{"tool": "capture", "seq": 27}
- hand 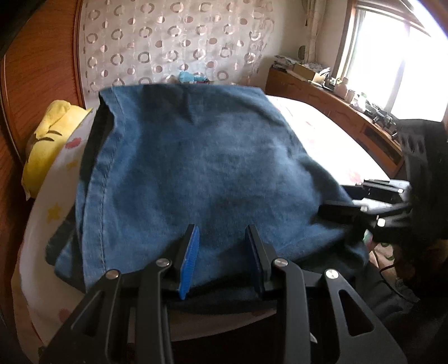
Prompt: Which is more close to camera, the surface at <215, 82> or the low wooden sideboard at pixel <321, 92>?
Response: The low wooden sideboard at pixel <321, 92>

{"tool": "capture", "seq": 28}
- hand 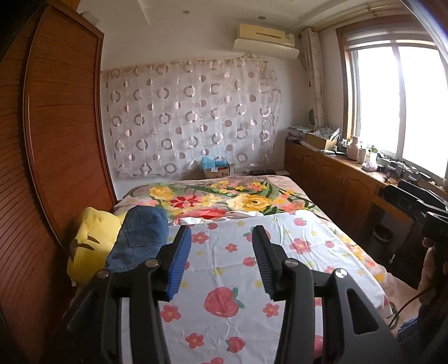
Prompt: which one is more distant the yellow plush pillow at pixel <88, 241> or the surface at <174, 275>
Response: The yellow plush pillow at pixel <88, 241>

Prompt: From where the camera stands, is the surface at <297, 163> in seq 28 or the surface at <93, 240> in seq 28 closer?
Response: The surface at <93, 240> in seq 28

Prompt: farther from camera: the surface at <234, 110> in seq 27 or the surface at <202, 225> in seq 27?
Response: The surface at <234, 110> in seq 27

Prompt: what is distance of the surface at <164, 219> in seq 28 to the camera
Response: About 50.2 centimeters

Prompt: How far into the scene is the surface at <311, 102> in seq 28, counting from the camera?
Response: About 197.8 centimeters

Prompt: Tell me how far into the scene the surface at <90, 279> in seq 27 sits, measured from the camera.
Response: About 6.9 centimeters

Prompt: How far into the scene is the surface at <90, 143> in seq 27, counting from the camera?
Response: About 13.3 centimeters

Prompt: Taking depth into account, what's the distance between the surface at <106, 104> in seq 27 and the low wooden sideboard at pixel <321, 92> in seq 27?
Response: About 173.2 centimeters

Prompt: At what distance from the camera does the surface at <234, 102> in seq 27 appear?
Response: About 20.1 centimeters

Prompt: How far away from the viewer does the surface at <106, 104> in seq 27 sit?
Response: About 13.9 centimeters

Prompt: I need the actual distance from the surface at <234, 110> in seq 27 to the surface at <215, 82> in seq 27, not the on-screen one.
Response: About 200.3 centimeters

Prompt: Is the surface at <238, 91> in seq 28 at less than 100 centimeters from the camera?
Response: No

